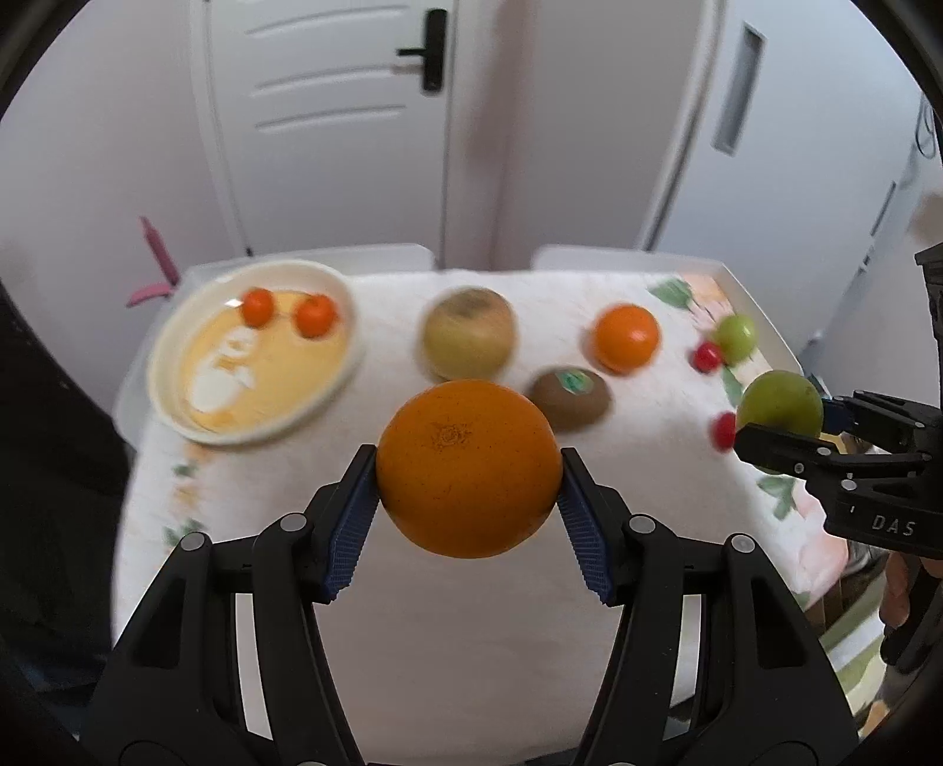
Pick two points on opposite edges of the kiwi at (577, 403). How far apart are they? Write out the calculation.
Physical span ~ 4.8 cm
Edge pixels: (551, 369), (593, 423)
Span in pixels = sqrt((593 - 551)**2 + (423 - 369)**2) = 68 px
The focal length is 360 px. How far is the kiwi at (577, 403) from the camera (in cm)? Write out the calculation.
Distance from the camera = focal length * physical span / span in pixels = 360 * 4.8 / 68 = 25.4 cm
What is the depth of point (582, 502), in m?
0.088
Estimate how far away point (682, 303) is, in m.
0.374
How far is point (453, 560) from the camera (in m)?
0.190
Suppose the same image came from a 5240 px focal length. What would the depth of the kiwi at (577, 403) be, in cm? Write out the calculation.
Distance from the camera = focal length * physical span / span in pixels = 5240 * 4.8 / 68 = 369.9 cm
